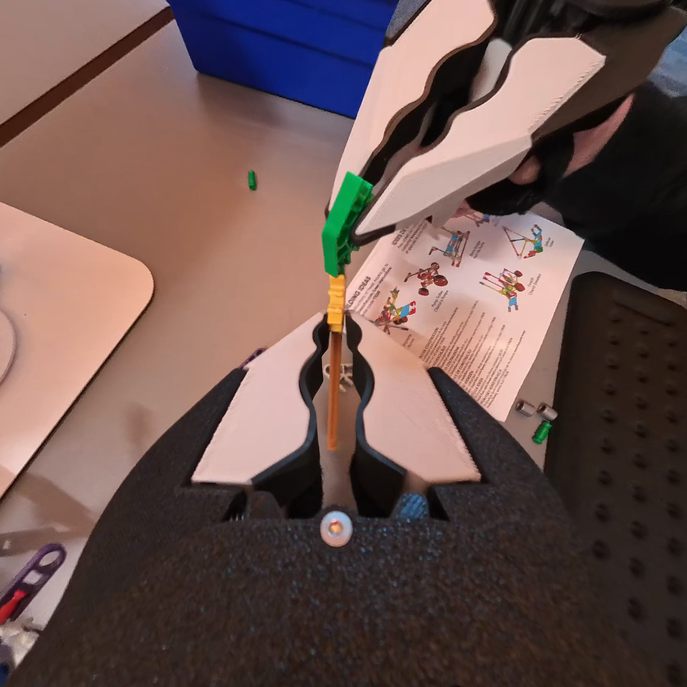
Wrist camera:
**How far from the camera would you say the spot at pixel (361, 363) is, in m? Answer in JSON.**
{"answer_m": 0.103}

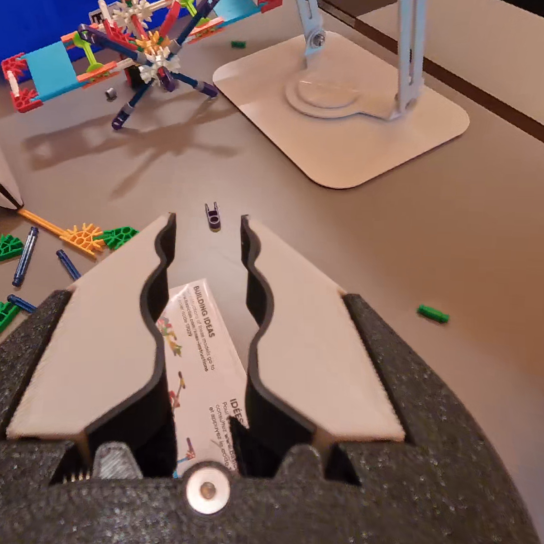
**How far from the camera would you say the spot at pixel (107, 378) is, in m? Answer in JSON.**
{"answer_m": 0.068}

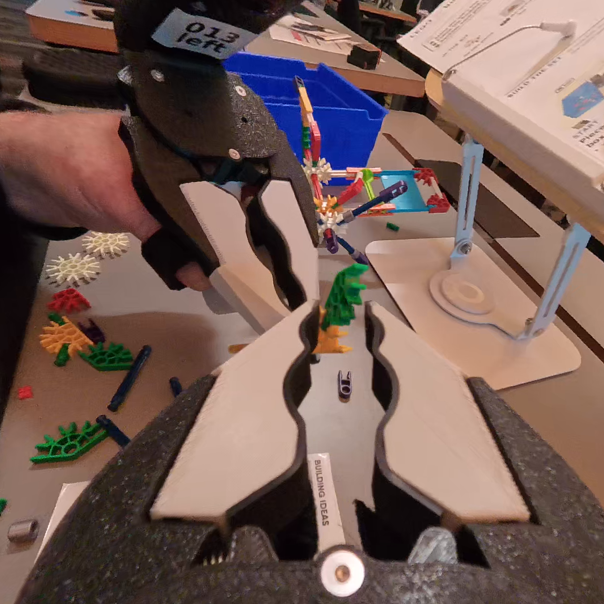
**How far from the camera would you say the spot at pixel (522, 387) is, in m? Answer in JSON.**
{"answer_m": 0.296}

